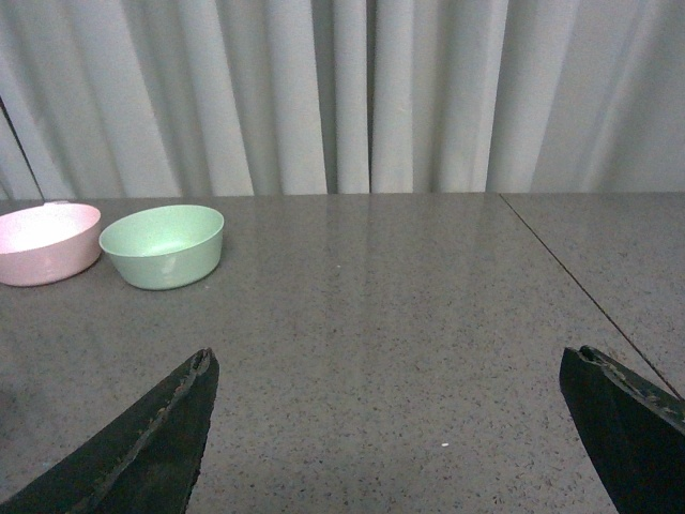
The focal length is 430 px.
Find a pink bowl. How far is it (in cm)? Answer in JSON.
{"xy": [36, 261], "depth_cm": 39.3}
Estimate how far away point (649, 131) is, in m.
0.608
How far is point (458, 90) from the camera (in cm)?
57.0
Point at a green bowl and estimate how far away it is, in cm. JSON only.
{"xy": [179, 238], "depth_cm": 48.1}
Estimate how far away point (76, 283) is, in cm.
41.8
